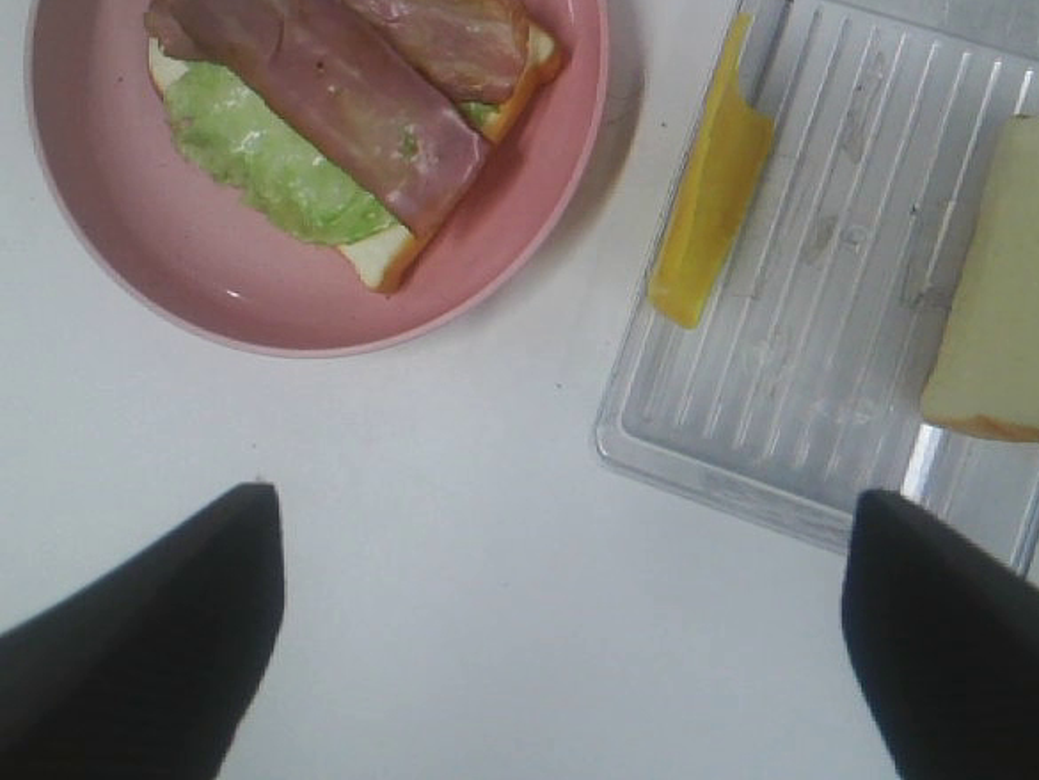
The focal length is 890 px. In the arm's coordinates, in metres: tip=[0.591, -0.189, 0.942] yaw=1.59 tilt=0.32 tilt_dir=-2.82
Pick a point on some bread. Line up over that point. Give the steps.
Bread: pixel (1036, 363)
Spot straight below the gripper: (609, 374)
Gap right in the picture ≈ 0.120 m
Gap up in the picture ≈ 0.013 m
Picture right, in the arm's axes = (cos(yaw), sin(yaw)) = (cos(1.59), sin(1.59)) = (-0.019, 1.000)
Picture up, in the arm's axes = (-sin(yaw), cos(yaw)) = (-1.000, -0.019)
Move = gap right × picture right + gap up × picture up = 0.120 × (-0.019, 1.000) + 0.013 × (-1.000, -0.019) = (-0.015, 0.120) m
New position = tip + move = (0.591, -0.189) + (-0.015, 0.120) = (0.576, -0.069) m
Distance to move = √((-0.015)² + 0.120²) = 0.121 m
Lined up before moving (within 0.02 m)? 0.121 ≥ 0.02, so no
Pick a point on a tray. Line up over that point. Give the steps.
Tray: pixel (897, 41)
Spot straight below the gripper: (609, 374)
Gap right in the picture ≈ 0.100 m
Gap up in the picture ≈ 0.119 m
Picture right, in the arm's axes = (cos(yaw), sin(yaw)) = (cos(1.59), sin(1.59)) = (-0.019, 1.000)
Picture up, in the arm's axes = (-sin(yaw), cos(yaw)) = (-1.000, -0.019)
Move = gap right × picture right + gap up × picture up = 0.100 × (-0.019, 1.000) + 0.119 × (-1.000, -0.019) = (-0.121, 0.098) m
New position = tip + move = (0.591, -0.189) + (-0.121, 0.098) = (0.470, -0.091) m
Distance to move = √((-0.121)² + 0.098²) = 0.156 m
Lined up before moving (within 0.02 m)? 0.156 ≥ 0.02, so no
